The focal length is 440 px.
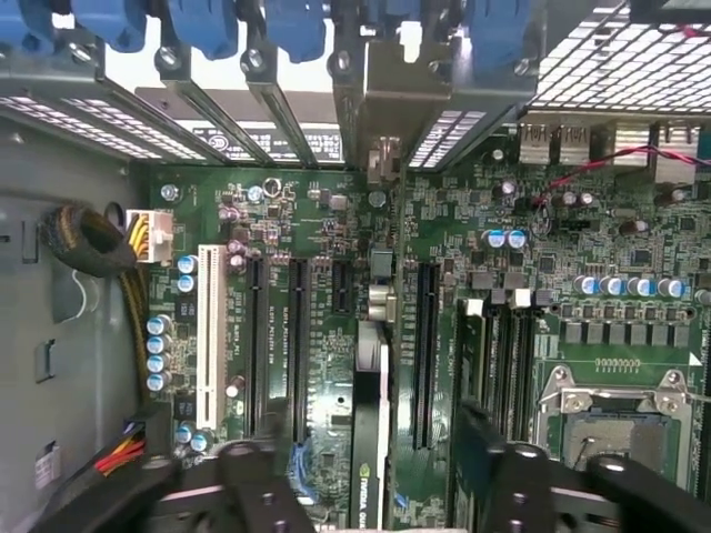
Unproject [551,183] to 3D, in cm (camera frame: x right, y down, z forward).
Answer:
(9.2, -4.1, 20.3)

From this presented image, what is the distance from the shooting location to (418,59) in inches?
3.93

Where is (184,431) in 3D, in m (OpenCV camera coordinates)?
(-0.083, 0.078, 0.211)

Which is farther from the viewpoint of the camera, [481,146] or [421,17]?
[481,146]

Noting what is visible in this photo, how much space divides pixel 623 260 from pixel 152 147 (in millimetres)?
219

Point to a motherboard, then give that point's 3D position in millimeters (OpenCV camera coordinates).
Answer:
(321, 333), at (-16, 30, 213)

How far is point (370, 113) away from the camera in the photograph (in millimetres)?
118

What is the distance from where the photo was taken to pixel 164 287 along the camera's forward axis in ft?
0.694

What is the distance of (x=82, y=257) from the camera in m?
0.151

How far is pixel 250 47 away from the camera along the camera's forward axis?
0.321 ft

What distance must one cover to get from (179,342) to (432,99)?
16.7 centimetres

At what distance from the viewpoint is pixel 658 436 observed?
8.38 inches

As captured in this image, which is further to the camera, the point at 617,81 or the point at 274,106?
the point at 617,81

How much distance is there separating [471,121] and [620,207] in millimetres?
127

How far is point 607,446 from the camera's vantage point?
0.213 meters

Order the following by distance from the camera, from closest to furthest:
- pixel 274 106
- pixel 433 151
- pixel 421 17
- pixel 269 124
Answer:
1. pixel 421 17
2. pixel 274 106
3. pixel 269 124
4. pixel 433 151

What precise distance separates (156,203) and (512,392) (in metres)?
0.196

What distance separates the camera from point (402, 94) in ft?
0.336

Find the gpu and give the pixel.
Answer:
(370, 445)
